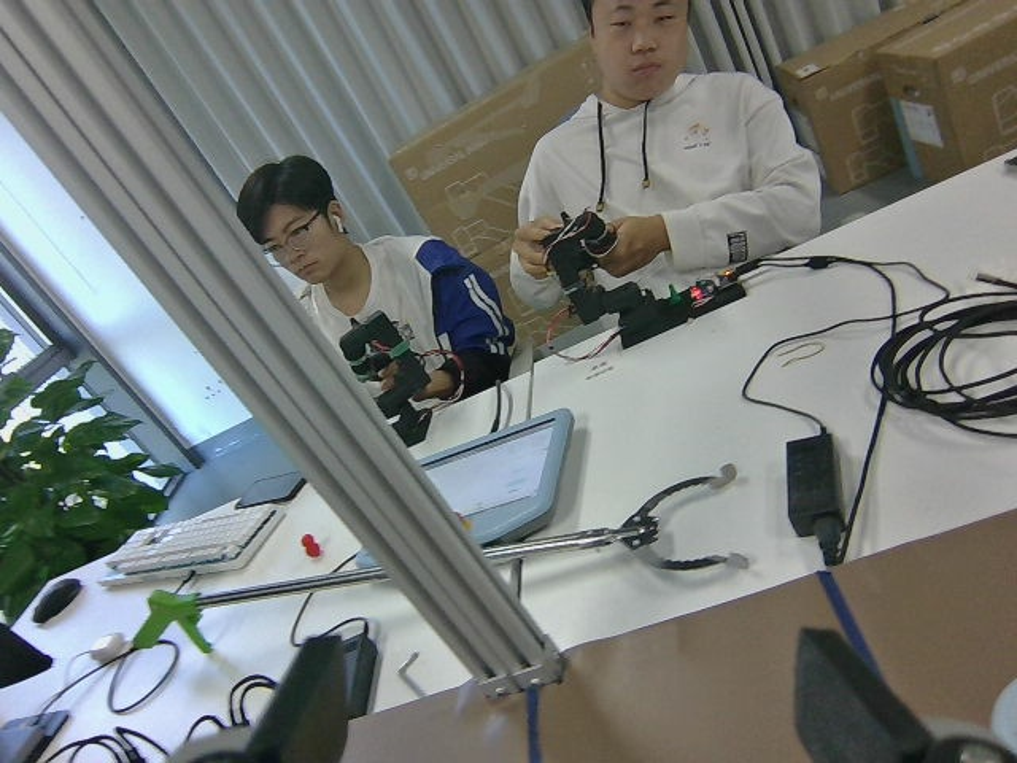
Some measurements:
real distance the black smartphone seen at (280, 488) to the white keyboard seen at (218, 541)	0.144 m
